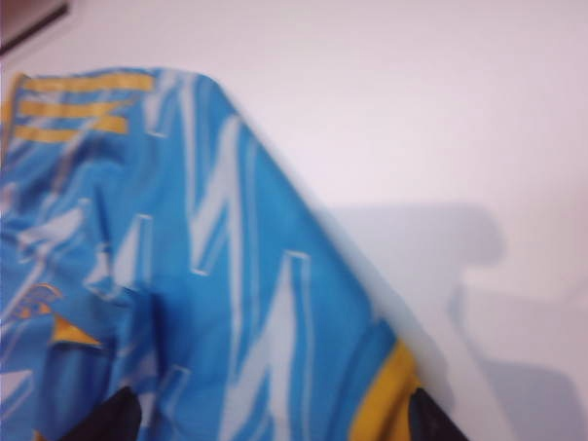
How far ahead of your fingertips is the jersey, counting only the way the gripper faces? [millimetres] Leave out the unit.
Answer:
131
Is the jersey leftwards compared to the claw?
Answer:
yes
